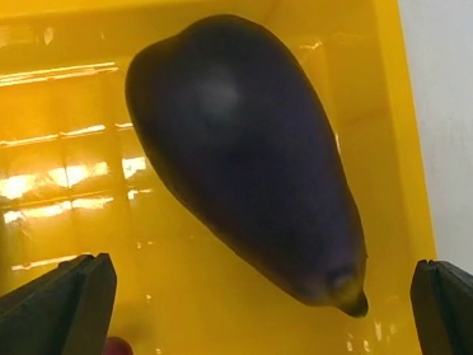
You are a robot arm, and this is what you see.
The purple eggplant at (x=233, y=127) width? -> 65 millimeters
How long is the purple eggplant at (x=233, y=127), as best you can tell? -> 129 millimeters
